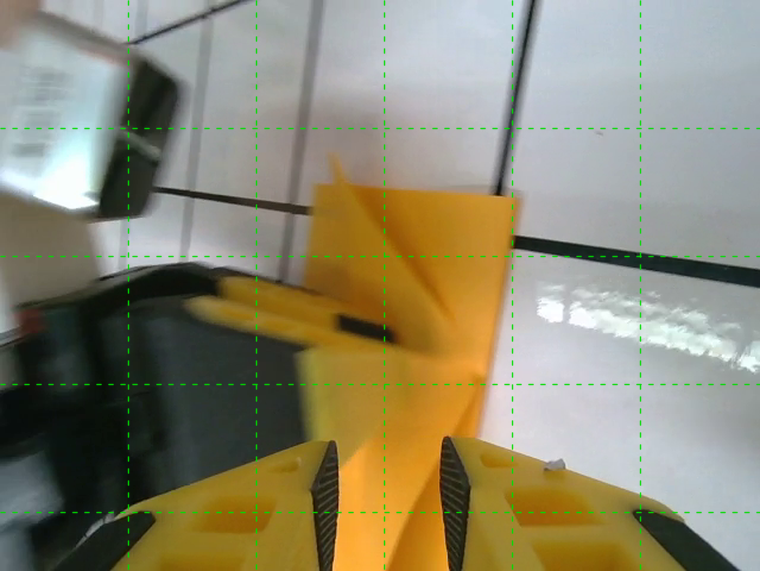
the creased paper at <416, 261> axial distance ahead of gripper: 8cm
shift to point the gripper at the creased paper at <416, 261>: Right: 1cm, up: 1cm
